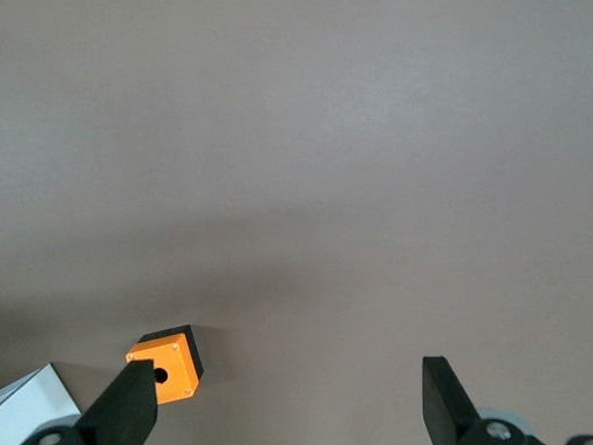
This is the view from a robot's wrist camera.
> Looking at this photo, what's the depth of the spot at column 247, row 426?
It's 68.3 cm away.
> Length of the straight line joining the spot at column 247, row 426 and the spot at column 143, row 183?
roughly 38.4 cm
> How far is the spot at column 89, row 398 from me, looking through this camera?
Roughly 68.3 cm from the viewpoint.
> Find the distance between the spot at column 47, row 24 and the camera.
59.5 cm or so.
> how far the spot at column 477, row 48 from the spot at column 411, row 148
Just about 15.7 cm.
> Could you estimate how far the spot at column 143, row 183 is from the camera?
The depth is 62.7 cm.
